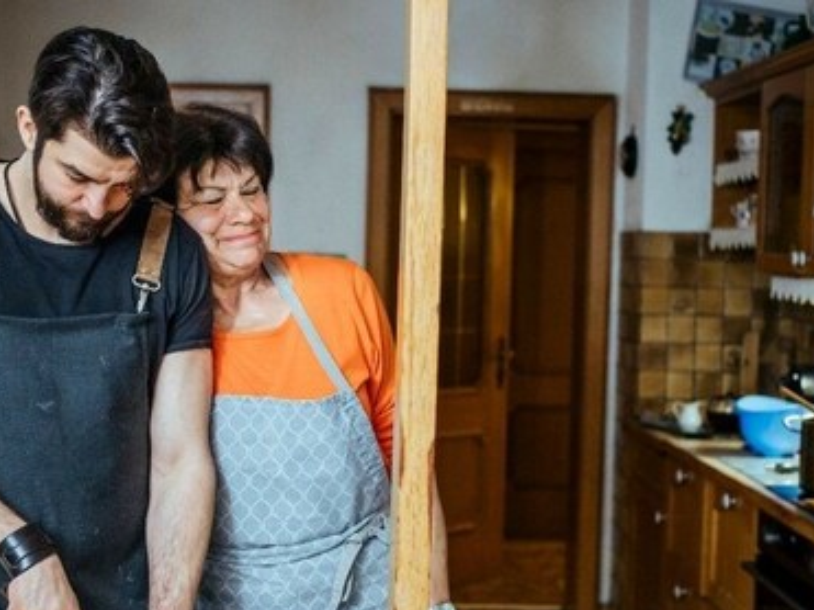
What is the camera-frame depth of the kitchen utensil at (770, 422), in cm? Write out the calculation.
Edge pixels: (734, 414), (806, 414)
True span across the view ≈ 21.4 cm
Span in the image = 806 - 734 = 72 px
Focal length ≈ 1610 px
Depth = focal length * true span / span in the image = 1610 * 21.4 / 72 = 478.5 cm
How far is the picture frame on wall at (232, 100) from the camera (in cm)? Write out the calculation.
Edge pixels: (172, 100), (271, 100)
True span across the view ≈ 36.8 cm
Span in the image = 271 - 172 = 99 px
Depth = focal length * true span / span in the image = 1610 * 36.8 / 99 = 598.5 cm
